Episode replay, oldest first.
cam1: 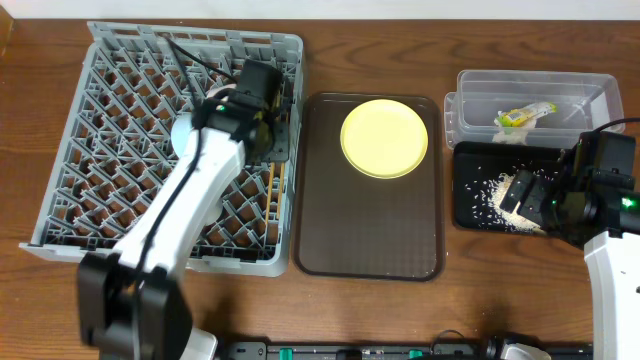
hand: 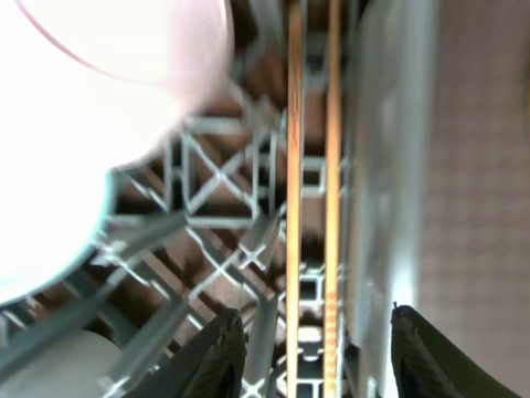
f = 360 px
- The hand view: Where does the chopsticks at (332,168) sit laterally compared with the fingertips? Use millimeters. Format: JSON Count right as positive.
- {"right_mm": 13}
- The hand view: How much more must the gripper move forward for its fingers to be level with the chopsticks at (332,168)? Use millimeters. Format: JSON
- {"value_mm": 123}
